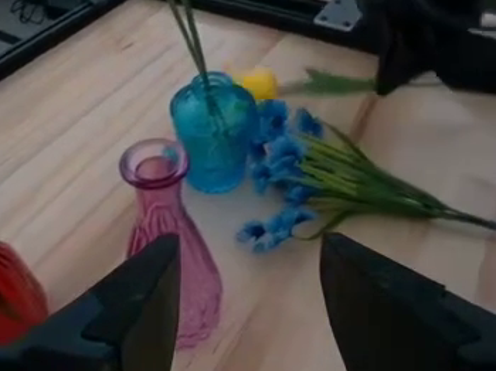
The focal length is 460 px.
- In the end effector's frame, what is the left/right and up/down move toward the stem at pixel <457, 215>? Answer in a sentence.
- It's 7.5 inches to the right and 4.1 inches down in the gripper's frame.
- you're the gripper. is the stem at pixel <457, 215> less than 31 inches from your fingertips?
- yes
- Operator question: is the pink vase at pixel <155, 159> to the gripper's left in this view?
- yes
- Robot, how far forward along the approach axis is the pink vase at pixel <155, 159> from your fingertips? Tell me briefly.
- The pink vase at pixel <155, 159>: 4.8 inches.
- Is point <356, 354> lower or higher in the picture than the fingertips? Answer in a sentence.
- Point <356, 354> is lower in the picture.
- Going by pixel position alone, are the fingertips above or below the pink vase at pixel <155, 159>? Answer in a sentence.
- In the camera image, the fingertips are below the pink vase at pixel <155, 159>.
